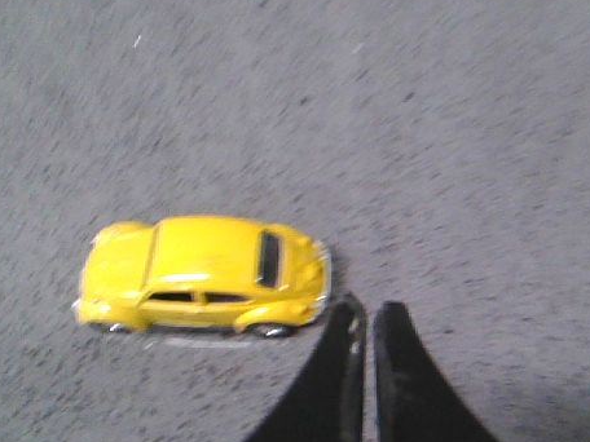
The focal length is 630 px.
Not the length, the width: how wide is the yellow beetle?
47 mm
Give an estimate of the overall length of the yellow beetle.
108 mm
